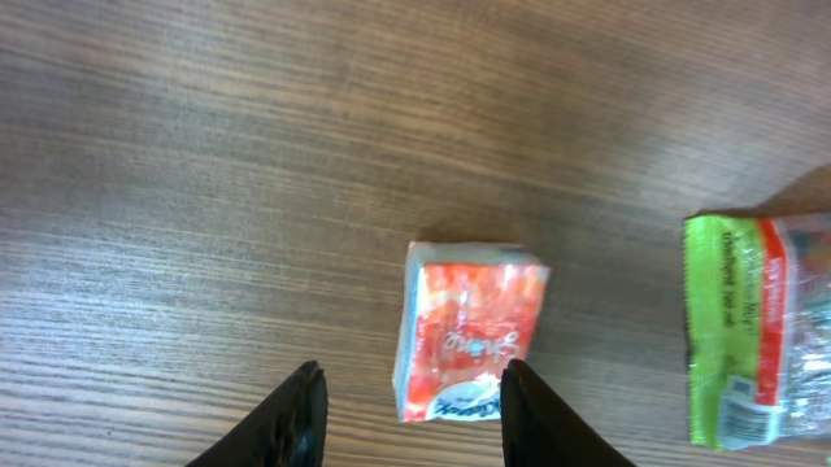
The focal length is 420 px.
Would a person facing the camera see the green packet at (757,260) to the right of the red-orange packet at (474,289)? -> no
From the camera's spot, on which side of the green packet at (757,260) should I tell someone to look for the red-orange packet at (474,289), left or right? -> left
